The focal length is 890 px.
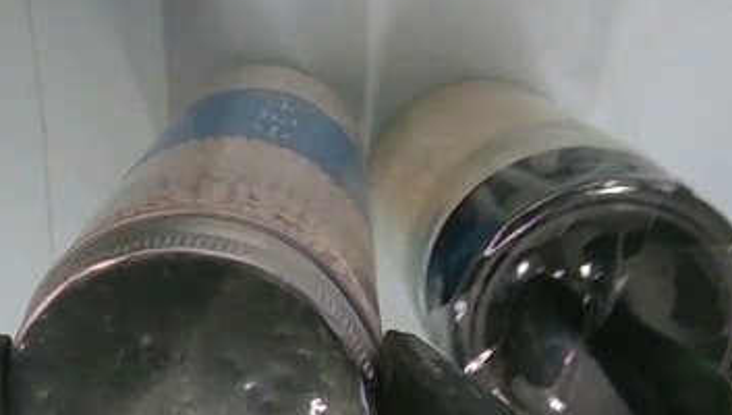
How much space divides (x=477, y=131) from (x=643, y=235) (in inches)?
2.41

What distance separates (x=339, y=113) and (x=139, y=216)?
0.468ft

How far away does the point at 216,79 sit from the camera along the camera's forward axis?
27.0 cm

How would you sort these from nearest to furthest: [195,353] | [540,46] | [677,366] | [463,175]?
[195,353] < [677,366] < [463,175] < [540,46]

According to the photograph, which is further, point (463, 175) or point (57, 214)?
point (57, 214)

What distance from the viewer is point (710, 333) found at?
0.19m

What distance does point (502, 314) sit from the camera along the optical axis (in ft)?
0.59

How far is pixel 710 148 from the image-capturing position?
299 mm

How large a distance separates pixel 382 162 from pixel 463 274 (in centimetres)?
9.6

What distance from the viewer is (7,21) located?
255 mm

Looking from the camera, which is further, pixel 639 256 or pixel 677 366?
pixel 639 256

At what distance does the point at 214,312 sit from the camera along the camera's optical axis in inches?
4.78

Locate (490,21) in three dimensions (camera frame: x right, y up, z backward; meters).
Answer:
(0.035, 0.054, -0.277)

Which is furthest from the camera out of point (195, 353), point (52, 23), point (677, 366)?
point (52, 23)

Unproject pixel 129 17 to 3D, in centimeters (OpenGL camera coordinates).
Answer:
(-7.0, 5.7, -26.0)

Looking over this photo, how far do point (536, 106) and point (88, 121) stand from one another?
131 millimetres

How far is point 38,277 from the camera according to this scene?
28.0cm

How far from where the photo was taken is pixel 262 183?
0.15m

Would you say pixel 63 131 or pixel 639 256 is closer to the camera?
pixel 639 256

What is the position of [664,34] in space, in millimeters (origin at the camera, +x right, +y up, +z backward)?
(86, 51, -286)

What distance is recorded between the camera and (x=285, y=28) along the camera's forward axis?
26.8 cm

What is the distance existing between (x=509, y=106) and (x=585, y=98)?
0.05 meters

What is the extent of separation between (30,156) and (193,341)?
0.559 ft
